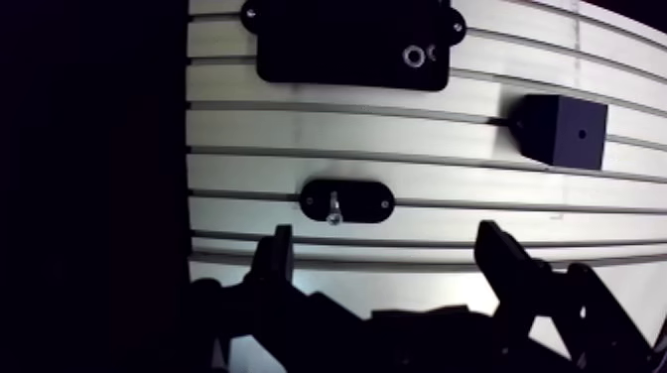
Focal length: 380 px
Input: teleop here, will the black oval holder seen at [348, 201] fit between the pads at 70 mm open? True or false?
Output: True.
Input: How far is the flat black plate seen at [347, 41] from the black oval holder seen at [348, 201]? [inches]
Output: 6.7 in.
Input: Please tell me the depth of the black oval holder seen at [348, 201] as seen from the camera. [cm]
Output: 40.7 cm.
